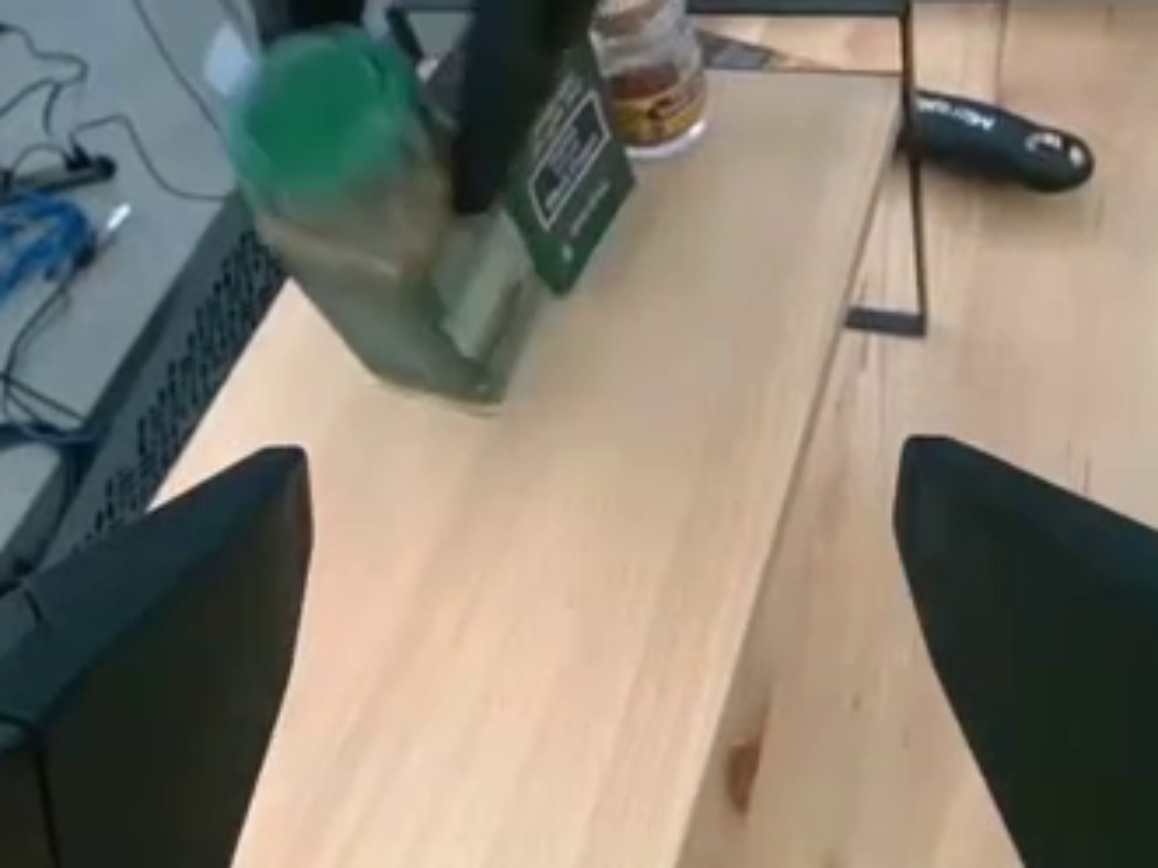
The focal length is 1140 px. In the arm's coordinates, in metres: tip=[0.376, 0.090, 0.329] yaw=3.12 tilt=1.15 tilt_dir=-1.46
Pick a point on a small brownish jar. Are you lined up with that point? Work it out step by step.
Small brownish jar: at (652, 57)
Going straight down, the gripper lands: below the picture
Gap right in the picture ≈ -0.001 m
Gap up in the picture ≈ 0.260 m
Picture right, in the arm's axes = (cos(yaw), sin(yaw)) = (cos(3.12), sin(3.12)) = (-1.000, 0.022)
Picture up, in the arm's axes = (-sin(yaw), cos(yaw)) = (-0.022, -1.000)
Move = gap right * picture right + gap up * picture up = -0.001 * (-1.000, 0.022) + 0.260 * (-0.022, -1.000) = (-0.005, -0.260) m
Target = tip + move = (0.376, 0.090) + (-0.005, -0.260) = (0.371, -0.170) m
Length of the move = sqrt((-0.005)^2 + (-0.260)^2) = 0.260 m
Lined up (within 0.02 m)? 0.260 >= 0.02, so no
